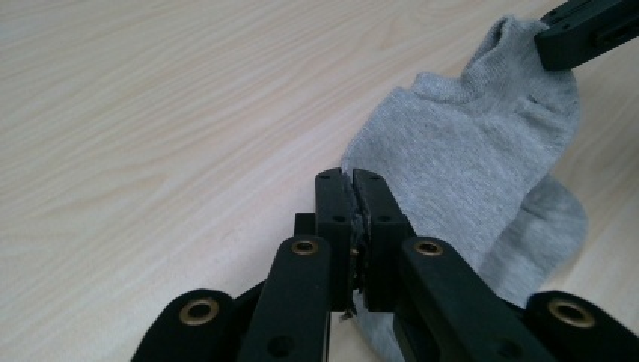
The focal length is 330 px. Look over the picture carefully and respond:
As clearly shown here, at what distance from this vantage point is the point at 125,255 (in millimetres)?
172

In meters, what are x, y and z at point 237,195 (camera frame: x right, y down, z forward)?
(-0.049, 0.008, 0.194)

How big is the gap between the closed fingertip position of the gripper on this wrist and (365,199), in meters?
0.027

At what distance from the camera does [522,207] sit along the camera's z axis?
184 millimetres

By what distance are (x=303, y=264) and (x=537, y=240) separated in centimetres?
16.1

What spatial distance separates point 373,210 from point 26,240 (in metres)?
0.198

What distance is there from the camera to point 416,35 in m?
0.292

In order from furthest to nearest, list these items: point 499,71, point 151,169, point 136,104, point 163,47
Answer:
point 163,47 → point 136,104 → point 151,169 → point 499,71

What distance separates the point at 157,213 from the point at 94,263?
0.128ft

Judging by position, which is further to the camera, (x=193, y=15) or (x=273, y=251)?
(x=193, y=15)

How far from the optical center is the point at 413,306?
0.068 m

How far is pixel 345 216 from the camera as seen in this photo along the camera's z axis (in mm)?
81

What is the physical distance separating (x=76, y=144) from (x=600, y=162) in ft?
1.135

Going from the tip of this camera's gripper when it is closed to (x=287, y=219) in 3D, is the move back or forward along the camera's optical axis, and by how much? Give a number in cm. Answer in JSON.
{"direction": "forward", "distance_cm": 7.2}

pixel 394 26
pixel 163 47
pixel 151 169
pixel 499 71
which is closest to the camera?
pixel 499 71

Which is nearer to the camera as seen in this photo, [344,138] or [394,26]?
[344,138]

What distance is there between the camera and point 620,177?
0.206m

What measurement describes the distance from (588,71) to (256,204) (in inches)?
11.31

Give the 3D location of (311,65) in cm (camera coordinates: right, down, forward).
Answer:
(-0.7, -9.4, 26.5)

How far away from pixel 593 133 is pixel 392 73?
0.484ft

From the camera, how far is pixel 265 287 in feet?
0.197

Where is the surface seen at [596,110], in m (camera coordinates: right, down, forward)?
(0.204, -0.052, 0.240)

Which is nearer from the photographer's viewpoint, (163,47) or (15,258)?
(15,258)

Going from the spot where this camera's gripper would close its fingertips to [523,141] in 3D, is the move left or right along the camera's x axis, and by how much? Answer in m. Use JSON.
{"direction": "right", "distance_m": 0.099}

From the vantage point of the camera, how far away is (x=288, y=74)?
25.9 centimetres

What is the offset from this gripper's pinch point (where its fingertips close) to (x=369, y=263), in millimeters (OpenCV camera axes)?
(2, 12, -36)

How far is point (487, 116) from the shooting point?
18.0 cm
